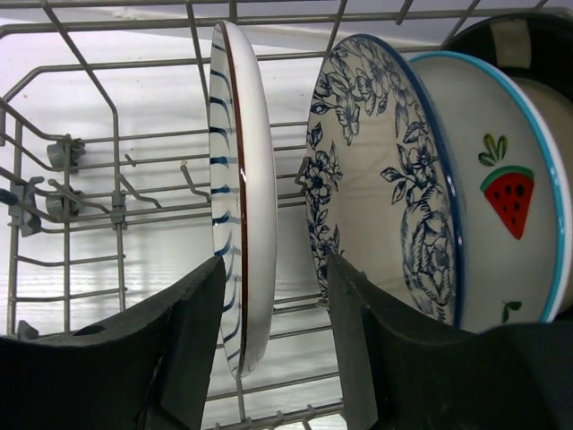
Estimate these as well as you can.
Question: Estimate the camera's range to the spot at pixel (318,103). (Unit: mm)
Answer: around 273 millimetres

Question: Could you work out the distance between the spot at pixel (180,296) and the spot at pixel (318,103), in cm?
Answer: around 21.3 centimetres

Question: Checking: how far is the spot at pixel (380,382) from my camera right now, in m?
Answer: around 0.067 metres

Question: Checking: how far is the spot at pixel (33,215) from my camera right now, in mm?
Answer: around 268 millimetres

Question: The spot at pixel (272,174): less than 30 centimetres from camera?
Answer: yes

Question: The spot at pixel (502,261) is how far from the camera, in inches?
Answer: around 7.4 inches

